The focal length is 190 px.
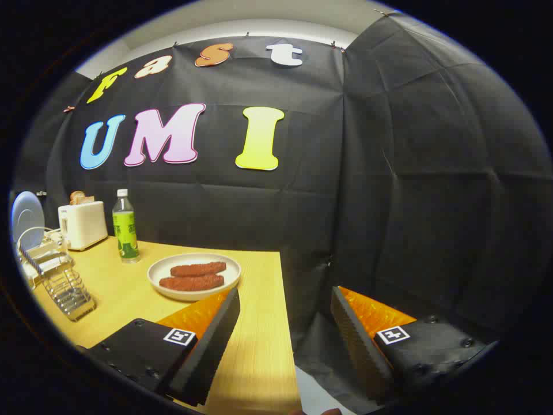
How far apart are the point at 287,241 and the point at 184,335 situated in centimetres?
69.6

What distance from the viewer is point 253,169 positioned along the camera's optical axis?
707 mm

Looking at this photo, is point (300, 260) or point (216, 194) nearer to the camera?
point (216, 194)

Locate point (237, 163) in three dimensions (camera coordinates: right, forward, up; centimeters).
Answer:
(-15.0, 69.6, 19.1)

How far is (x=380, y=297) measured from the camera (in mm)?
510

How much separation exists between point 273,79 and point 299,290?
3.677ft

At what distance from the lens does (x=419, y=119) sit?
40.5cm

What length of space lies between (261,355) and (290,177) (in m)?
0.665

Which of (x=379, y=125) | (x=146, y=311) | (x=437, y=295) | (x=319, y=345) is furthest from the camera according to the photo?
(x=319, y=345)

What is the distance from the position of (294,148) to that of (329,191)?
0.245 m

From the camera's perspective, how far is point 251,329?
222 millimetres

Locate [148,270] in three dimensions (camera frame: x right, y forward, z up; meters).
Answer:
(-0.288, 0.328, -0.154)

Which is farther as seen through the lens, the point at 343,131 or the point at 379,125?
the point at 343,131

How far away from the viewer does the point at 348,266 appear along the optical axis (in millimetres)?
677

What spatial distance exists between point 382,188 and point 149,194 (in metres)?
0.883

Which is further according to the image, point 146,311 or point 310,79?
point 310,79

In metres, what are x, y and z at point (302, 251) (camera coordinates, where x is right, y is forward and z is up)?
(0.108, 0.760, -0.207)

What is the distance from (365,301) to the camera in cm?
10.5

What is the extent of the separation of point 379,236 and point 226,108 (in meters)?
0.816

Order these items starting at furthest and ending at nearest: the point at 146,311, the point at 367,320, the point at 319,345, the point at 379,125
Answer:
1. the point at 319,345
2. the point at 379,125
3. the point at 146,311
4. the point at 367,320

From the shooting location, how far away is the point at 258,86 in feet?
2.210

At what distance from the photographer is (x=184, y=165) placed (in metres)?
0.661

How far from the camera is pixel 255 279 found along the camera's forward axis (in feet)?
1.296
